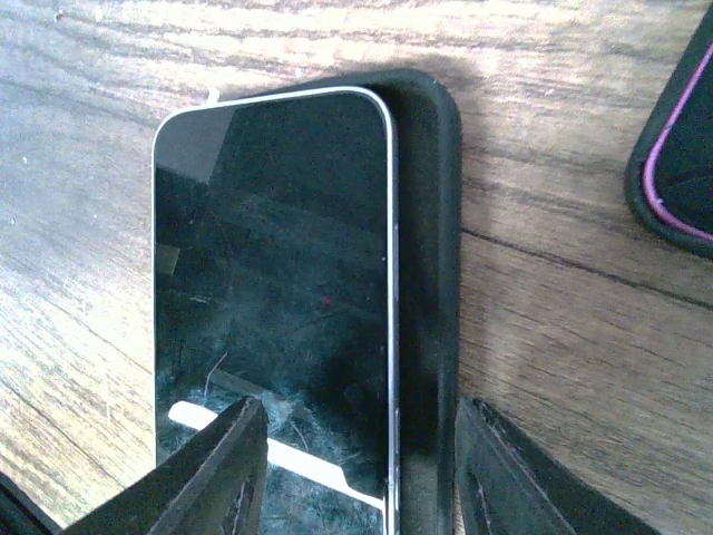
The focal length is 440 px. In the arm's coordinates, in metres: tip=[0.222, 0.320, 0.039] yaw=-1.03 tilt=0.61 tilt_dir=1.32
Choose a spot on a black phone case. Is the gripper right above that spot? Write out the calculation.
Black phone case: at (640, 205)
Where the gripper would land: (378, 411)
Error right in the image ≈ 0.054 m
Error up in the image ≈ 0.047 m
Image right, in the arm's axes = (cos(yaw), sin(yaw)) = (cos(-1.03), sin(-1.03)) = (0.515, -0.857)
Image up, in the arm's axes = (-sin(yaw), cos(yaw)) = (0.857, 0.515)
Move = error right × image right + error up × image up = 0.054 × (0.515, -0.857) + 0.047 × (0.857, 0.515) = (0.068, -0.022) m
New position = tip + move = (0.222, 0.320) + (0.068, -0.022) = (0.290, 0.298) m
Length of the move = √(0.068² + (-0.022)²) = 0.071 m
Lined up (within 0.02 m)? 0.071 ≥ 0.02, so no
